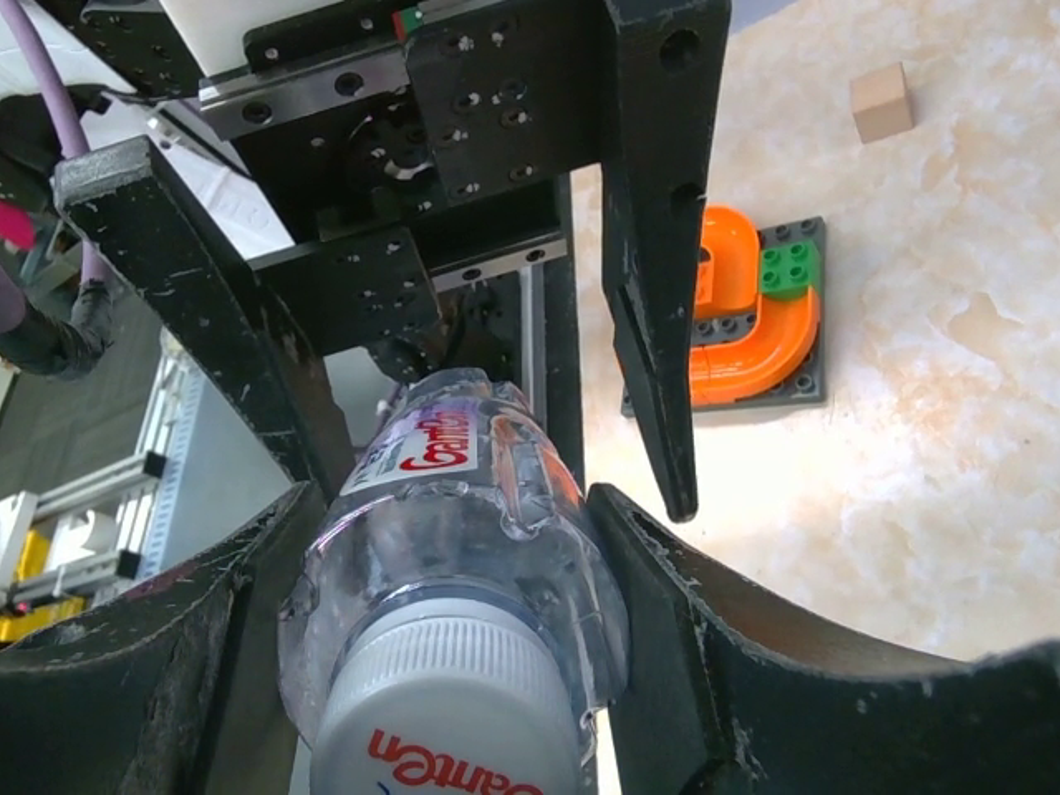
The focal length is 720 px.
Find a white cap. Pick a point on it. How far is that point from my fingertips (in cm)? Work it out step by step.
Where the fingertips would meet: pixel (458, 501), depth ≈ 14.9 cm
White cap: pixel (449, 713), depth ≈ 8.0 cm
Forward = object depth − fingertip depth = 8.0 − 14.9 = -6.9 cm
Right of the fingertips ≈ 0.1 cm
Down from the fingertips ≈ 1.4 cm
Straight-line distance = √(forward² + right² + down²) = √((-6.9)² + 0.1² + 1.4²) = 7.0 cm
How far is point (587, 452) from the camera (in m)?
0.502
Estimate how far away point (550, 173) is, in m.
0.168
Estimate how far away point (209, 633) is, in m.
0.080
